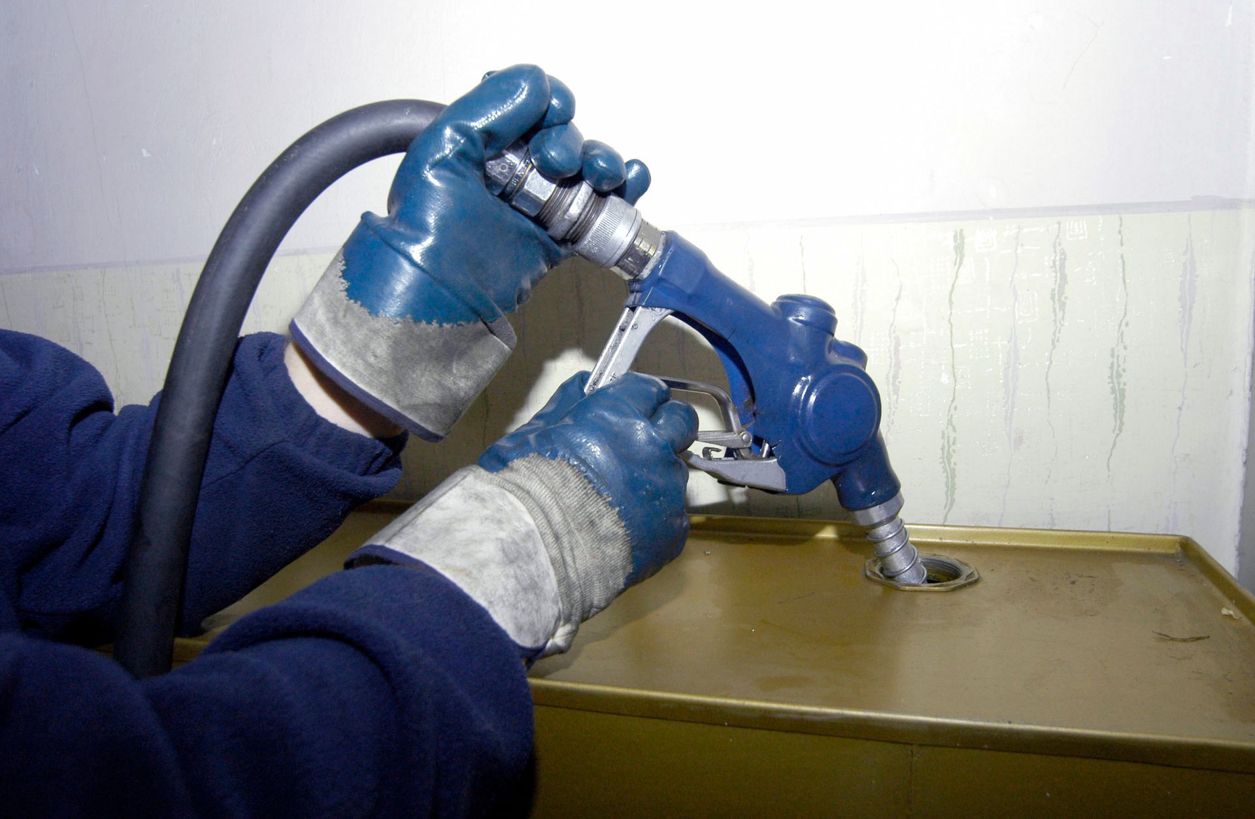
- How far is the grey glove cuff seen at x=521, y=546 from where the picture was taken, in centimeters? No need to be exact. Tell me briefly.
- 51 cm.
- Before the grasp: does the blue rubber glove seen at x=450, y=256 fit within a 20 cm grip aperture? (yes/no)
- Yes.
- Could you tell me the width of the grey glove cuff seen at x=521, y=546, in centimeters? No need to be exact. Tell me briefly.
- Close to 13 cm.
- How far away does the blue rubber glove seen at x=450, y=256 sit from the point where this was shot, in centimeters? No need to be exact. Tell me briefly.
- About 58 cm.
